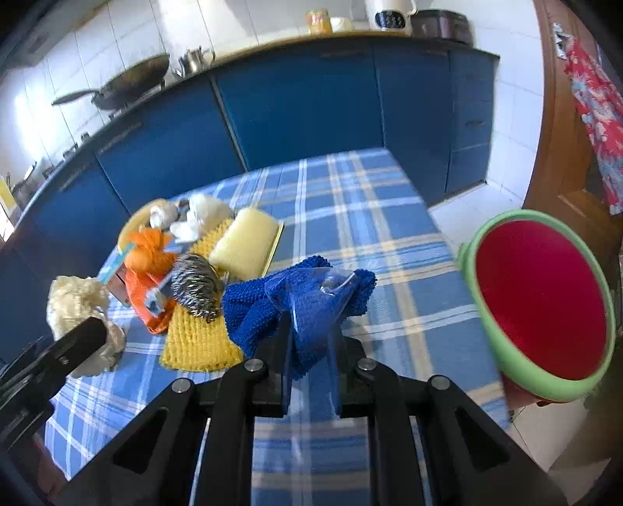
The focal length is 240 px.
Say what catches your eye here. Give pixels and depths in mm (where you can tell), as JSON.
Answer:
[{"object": "yellow knitted cloth", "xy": [195, 343], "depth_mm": 173}, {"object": "pale sponge", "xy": [245, 243], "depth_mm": 223}, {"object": "blue knitted cloth", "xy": [257, 311], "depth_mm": 123}, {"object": "steel scourer", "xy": [197, 284], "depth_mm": 181}, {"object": "clear plastic wrapper", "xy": [331, 282]}]

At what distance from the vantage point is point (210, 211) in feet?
0.890

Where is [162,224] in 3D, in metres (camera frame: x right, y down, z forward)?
(-0.241, -0.054, 0.337)

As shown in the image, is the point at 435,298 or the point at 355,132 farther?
the point at 355,132

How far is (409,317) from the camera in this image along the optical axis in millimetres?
167

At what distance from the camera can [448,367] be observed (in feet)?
0.432

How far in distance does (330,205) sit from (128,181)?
592 mm

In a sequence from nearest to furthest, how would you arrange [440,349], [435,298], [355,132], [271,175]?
[440,349] → [435,298] → [271,175] → [355,132]

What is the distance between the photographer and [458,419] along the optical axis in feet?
0.162

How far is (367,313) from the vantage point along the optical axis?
17.8cm

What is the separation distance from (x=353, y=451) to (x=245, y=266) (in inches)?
6.85

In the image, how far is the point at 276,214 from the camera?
11.68 inches

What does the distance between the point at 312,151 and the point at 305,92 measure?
0.606ft

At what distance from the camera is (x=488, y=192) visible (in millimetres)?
1035

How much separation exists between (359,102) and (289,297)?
0.718m

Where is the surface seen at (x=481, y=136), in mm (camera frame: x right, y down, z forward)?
(861, -611, 856)

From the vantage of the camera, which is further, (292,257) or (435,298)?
(292,257)

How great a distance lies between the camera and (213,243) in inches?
10.05
